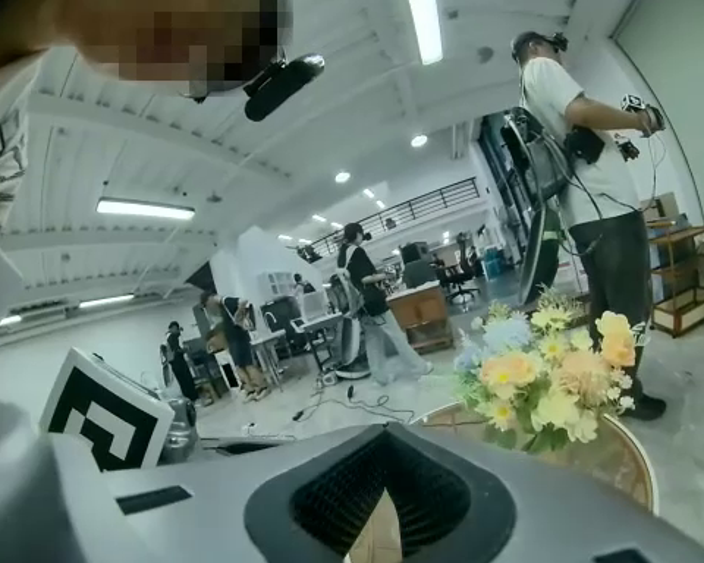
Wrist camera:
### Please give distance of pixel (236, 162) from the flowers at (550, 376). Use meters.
3.00

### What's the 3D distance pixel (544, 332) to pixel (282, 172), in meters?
3.44

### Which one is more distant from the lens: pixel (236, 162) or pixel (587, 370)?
pixel (236, 162)

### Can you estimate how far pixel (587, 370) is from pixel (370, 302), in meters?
1.71

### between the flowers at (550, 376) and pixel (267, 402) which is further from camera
pixel (267, 402)

